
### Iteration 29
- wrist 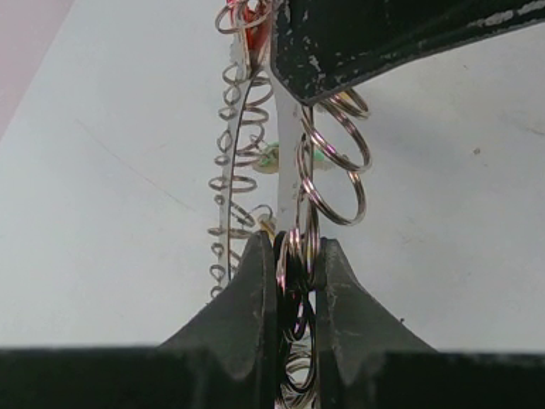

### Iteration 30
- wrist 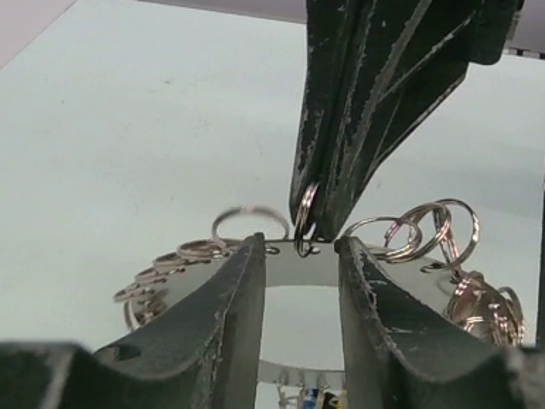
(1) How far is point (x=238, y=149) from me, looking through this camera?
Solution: Around 634 millimetres
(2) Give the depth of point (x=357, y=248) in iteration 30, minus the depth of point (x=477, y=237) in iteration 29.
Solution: -197 millimetres
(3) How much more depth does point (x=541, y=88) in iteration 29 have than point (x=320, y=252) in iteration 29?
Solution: Around 191 millimetres
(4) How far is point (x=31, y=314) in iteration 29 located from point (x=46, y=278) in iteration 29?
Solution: Around 37 millimetres
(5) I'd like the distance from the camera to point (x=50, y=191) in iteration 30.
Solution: Around 615 millimetres
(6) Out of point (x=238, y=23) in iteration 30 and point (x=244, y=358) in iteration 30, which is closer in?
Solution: Point (x=244, y=358) in iteration 30
